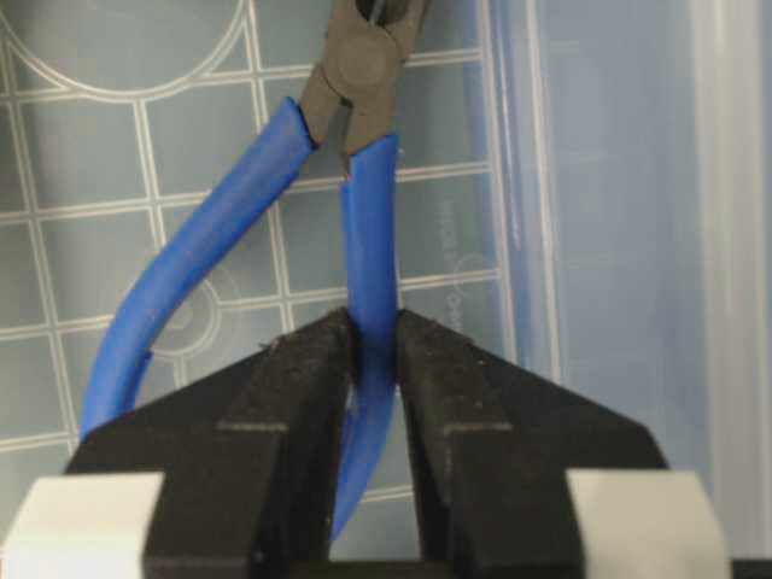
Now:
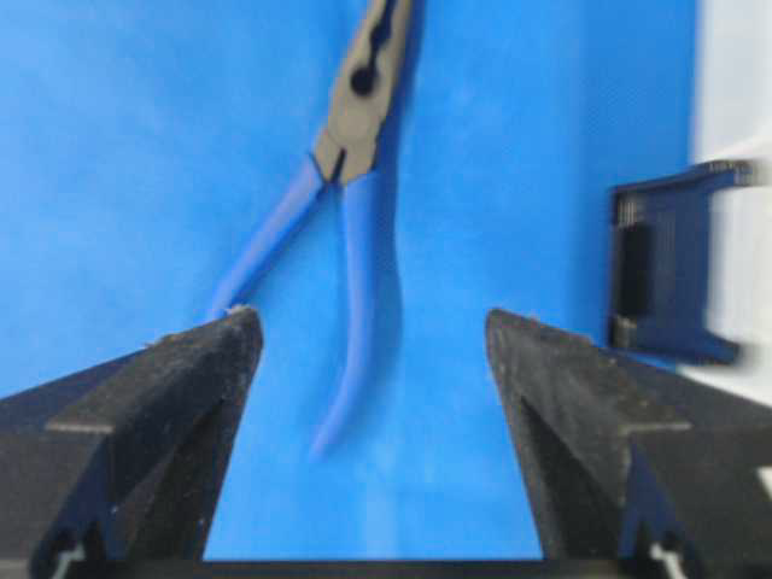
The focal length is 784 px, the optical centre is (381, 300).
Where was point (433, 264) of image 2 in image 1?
out of view
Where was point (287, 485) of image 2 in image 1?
out of view
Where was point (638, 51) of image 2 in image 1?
out of view
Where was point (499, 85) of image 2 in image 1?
out of view
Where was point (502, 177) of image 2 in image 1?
out of view
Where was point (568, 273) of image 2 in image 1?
out of view
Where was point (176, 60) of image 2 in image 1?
out of view
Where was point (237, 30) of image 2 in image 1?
out of view
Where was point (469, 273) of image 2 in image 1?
out of view
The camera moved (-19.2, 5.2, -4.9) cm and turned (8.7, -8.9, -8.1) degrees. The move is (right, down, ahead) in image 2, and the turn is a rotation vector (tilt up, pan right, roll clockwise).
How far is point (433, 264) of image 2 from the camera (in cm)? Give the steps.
Same point in image 1: out of view, so can't triangulate
Depth ≈ 24.1 cm
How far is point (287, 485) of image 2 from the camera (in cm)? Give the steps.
Same point in image 1: out of view, so can't triangulate
Depth ≈ 24.7 cm
